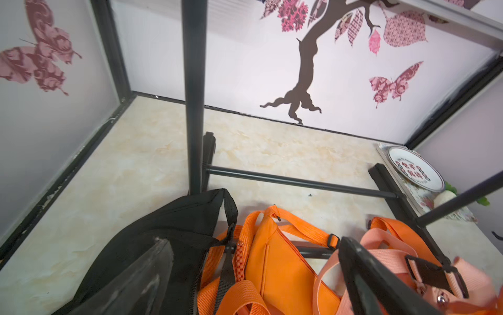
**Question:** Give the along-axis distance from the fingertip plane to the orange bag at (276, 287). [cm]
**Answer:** 9.3 centimeters

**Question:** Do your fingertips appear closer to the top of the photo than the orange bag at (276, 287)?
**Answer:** yes

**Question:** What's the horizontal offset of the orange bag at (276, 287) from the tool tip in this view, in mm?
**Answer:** right 37 millimeters

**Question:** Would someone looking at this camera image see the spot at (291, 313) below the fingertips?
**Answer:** yes

